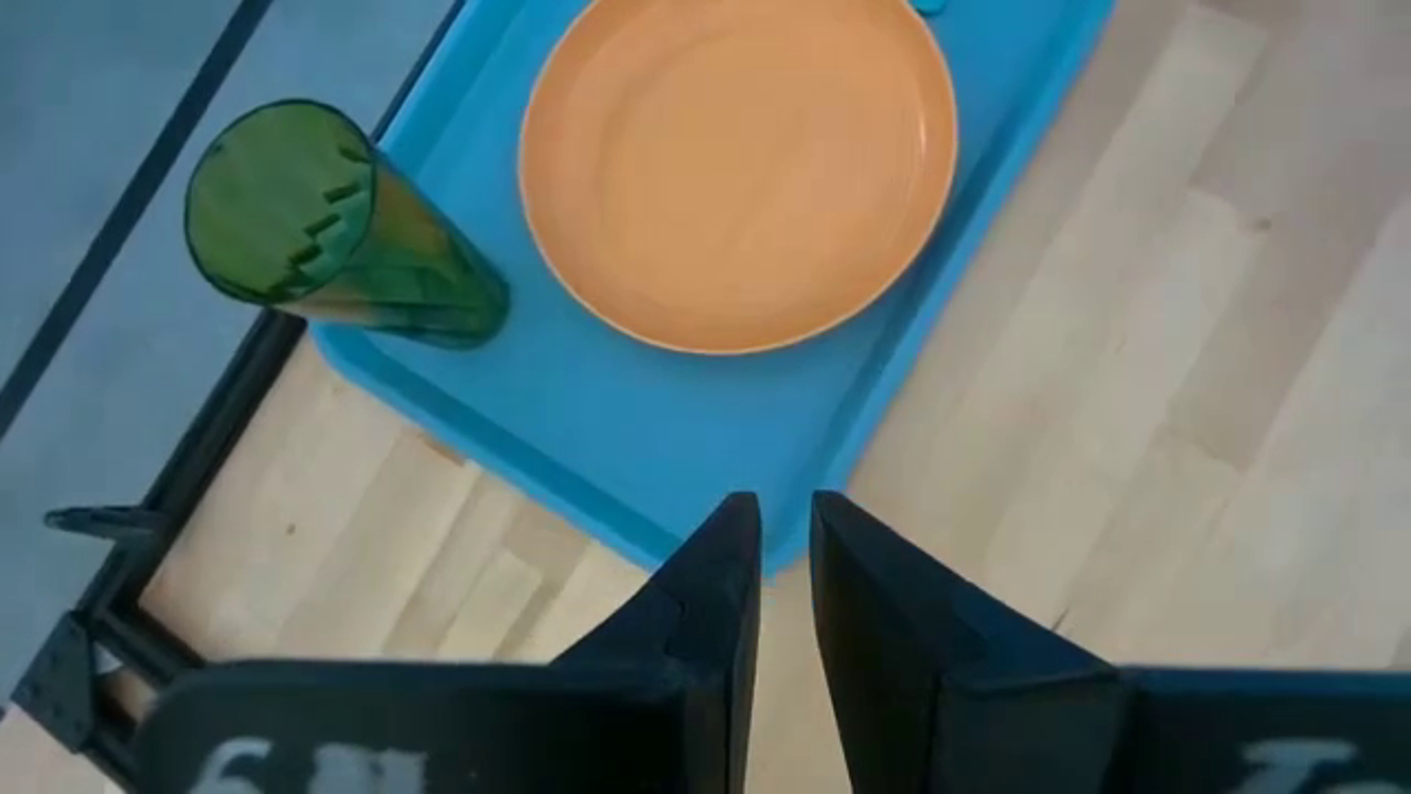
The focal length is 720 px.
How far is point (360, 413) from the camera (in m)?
0.451
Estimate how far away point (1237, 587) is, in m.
0.360
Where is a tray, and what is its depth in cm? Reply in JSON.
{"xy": [629, 428], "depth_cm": 42.0}
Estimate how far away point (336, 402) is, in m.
0.455
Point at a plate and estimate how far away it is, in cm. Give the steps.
Pixel: (737, 135)
Edge pixels: (521, 177), (951, 177)
Size in pixels = 951 - 521 = 430 px
Actual size ≈ 24.4 cm
Depth = focal length · actual size / size in pixels = 720 · 24.4 / 430 = 40.9 cm
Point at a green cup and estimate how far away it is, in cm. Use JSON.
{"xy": [320, 241], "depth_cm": 35.3}
